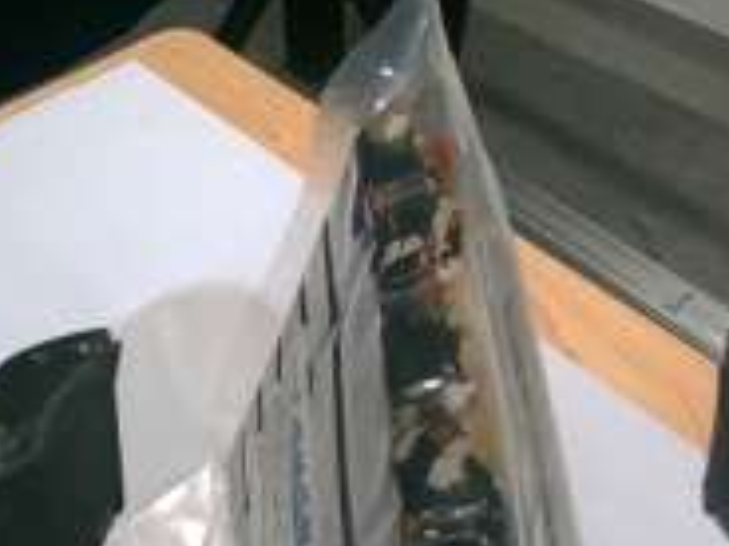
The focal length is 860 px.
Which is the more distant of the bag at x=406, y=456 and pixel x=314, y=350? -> pixel x=314, y=350
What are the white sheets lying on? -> A wood-coloured table
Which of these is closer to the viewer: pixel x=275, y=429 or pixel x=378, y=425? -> pixel x=378, y=425
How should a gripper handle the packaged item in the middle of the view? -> Grip it gently by its sides so that the packaging and its contents aren't crushed.
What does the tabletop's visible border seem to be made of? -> It seems to be wood or a wood-look laminate.
